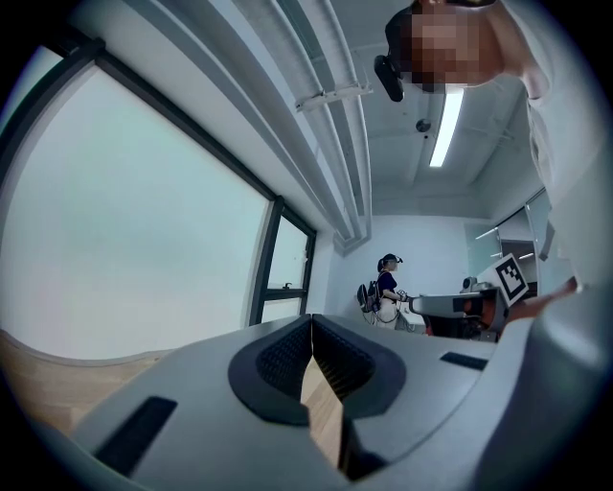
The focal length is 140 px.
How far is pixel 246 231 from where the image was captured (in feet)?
3.568

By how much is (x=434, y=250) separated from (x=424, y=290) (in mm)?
743

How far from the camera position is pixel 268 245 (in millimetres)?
1192

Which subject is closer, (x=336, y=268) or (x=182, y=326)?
(x=182, y=326)

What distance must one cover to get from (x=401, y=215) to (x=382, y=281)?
1524 mm

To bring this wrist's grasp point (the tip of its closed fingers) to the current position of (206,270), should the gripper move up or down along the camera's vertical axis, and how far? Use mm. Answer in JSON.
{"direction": "down", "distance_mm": 111}

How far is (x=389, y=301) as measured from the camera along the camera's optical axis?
5.976ft

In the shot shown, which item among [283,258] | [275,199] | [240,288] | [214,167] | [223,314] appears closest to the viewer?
[214,167]

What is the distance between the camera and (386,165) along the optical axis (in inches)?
95.26

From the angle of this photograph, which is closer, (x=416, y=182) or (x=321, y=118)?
(x=321, y=118)

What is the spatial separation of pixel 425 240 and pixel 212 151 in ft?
10.670

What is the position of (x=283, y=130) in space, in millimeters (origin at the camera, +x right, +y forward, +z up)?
(-172, 858, 795)

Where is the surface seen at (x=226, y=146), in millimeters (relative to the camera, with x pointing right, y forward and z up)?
(-526, 754, 630)

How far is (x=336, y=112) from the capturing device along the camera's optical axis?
1541mm

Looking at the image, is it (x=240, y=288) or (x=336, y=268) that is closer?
(x=240, y=288)

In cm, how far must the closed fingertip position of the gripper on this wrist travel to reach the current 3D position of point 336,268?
229.8

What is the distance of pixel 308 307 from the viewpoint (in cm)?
184.2

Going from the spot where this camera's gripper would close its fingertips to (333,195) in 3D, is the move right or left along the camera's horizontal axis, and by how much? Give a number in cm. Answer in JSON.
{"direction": "right", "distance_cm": 27.7}

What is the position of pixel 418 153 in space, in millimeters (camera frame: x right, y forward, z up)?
(1889, 1909, 1562)

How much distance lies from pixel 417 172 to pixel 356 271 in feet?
8.069

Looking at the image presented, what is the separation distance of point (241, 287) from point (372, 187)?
325.6cm

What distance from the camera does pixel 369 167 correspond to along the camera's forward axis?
1.081m

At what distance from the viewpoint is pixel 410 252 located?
2358mm

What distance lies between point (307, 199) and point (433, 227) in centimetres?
259.6

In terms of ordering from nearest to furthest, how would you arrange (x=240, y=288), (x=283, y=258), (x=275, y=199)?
(x=240, y=288) < (x=275, y=199) < (x=283, y=258)

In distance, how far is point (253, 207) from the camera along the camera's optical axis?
1.139 metres

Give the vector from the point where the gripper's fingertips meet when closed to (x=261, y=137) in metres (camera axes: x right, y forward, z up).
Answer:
(-0.273, 0.572, 0.650)
